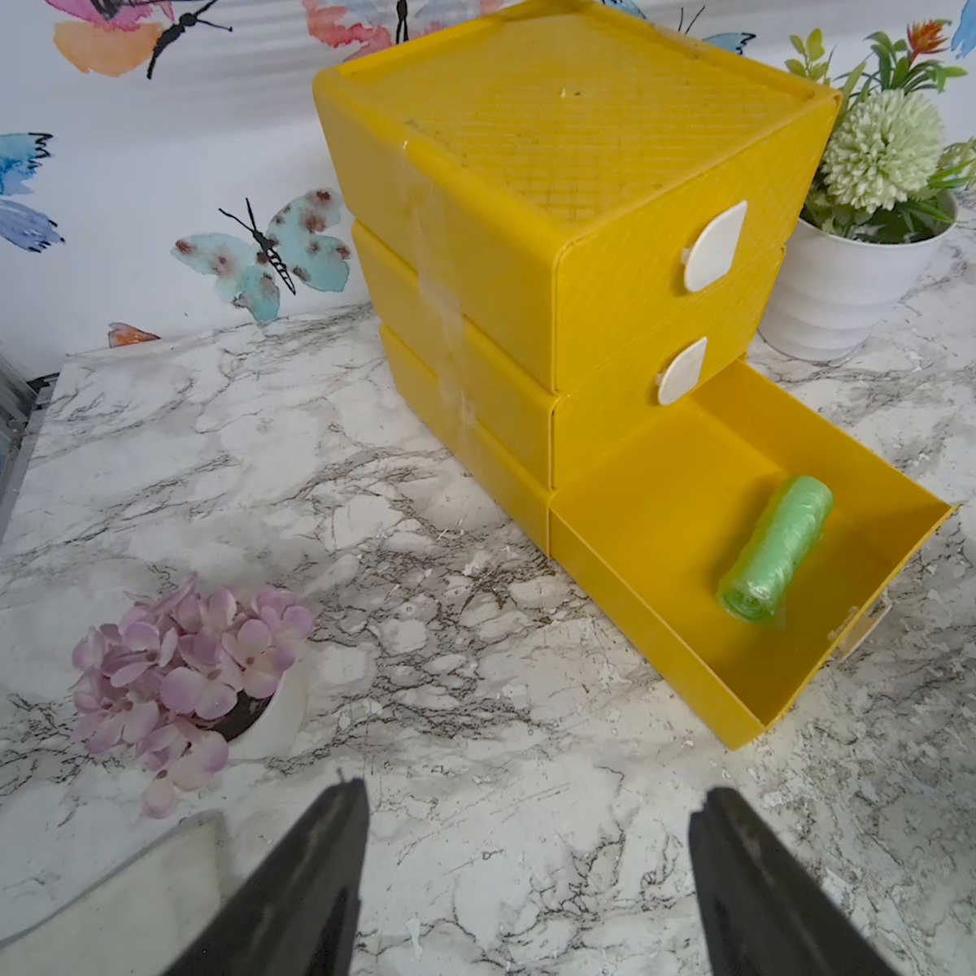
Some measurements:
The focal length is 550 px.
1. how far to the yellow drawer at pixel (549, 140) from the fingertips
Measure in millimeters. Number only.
253
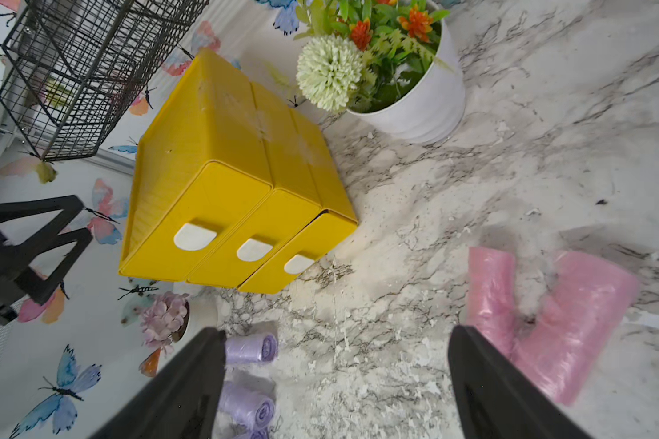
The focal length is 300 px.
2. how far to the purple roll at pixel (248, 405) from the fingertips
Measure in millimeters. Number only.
404
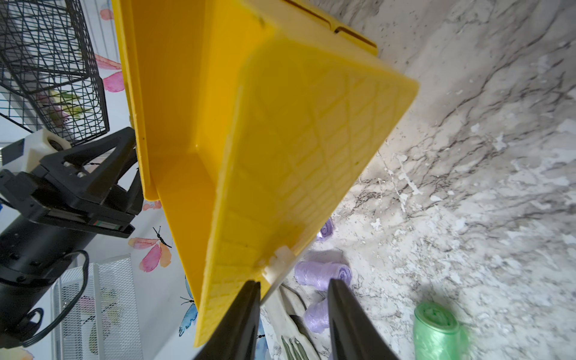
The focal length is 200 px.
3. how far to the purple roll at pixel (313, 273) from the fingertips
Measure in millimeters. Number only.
236
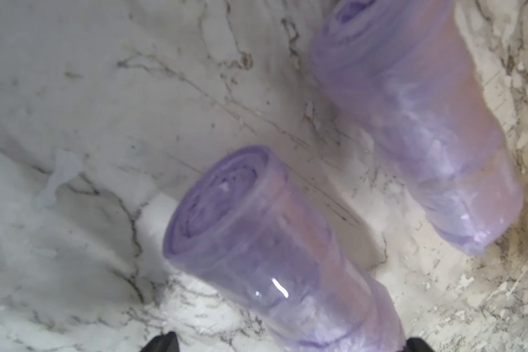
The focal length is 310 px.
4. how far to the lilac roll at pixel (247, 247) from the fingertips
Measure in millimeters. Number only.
41
